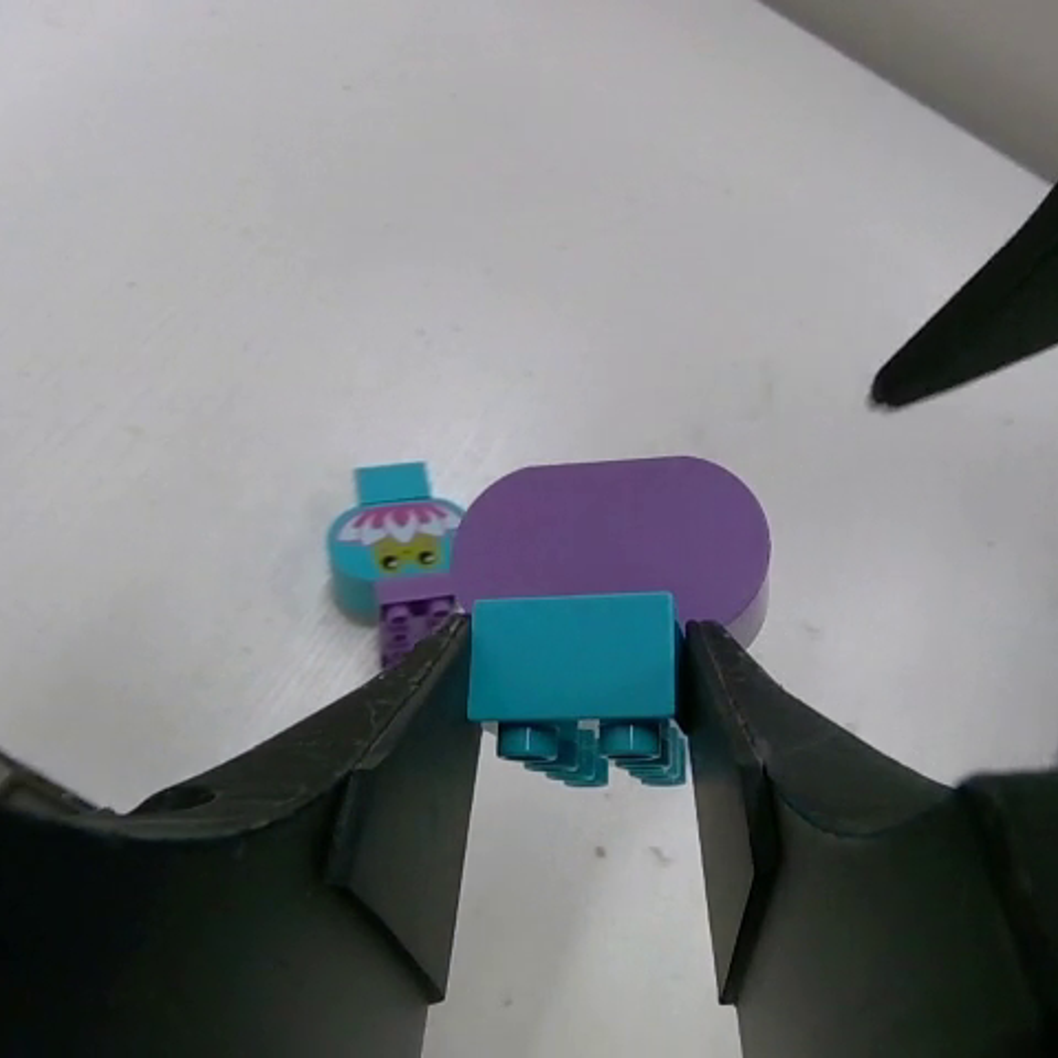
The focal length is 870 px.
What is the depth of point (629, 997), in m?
0.364
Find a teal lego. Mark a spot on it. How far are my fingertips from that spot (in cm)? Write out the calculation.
Where the fingertips would meet: pixel (580, 635), depth ≈ 14.9 cm
Teal lego: pixel (571, 671), depth ≈ 12.7 cm
Forward = object depth − fingertip depth = 12.7 − 14.9 = -2.2 cm
Right of the fingertips ≈ 0.0 cm
Down from the fingertips ≈ 0.3 cm
Total distance = √(forward² + right² + down²) = √((-2.2)² + 0.0² + 0.3²) = 2.2 cm
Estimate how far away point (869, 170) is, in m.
0.580
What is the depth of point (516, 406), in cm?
44.6
